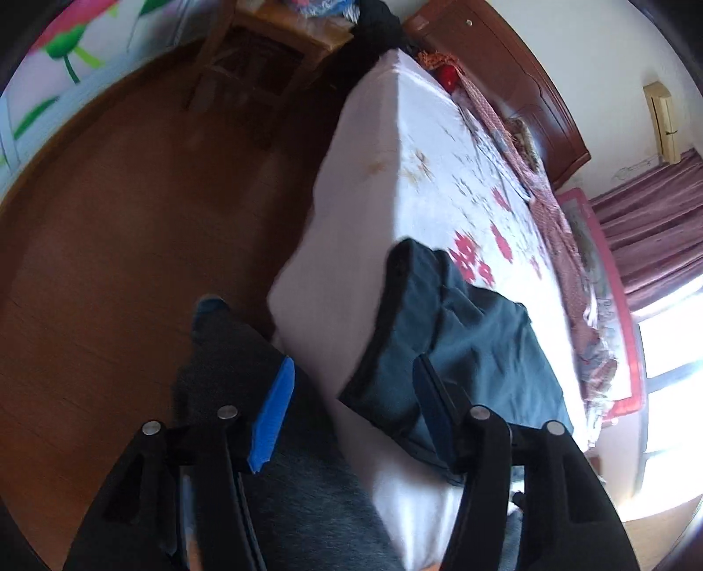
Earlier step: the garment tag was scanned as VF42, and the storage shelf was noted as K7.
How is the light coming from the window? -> Very bright and overexposed.
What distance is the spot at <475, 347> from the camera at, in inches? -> 8.8 in.
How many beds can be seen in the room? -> There is one bed.
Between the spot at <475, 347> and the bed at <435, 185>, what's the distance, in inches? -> 10.0 in.
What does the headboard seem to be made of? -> The headboard seems to be made of wood.
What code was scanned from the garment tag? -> VF42
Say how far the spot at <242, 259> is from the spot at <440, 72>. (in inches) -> 46.7 in.
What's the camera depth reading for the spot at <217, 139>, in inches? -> 29.6 in.
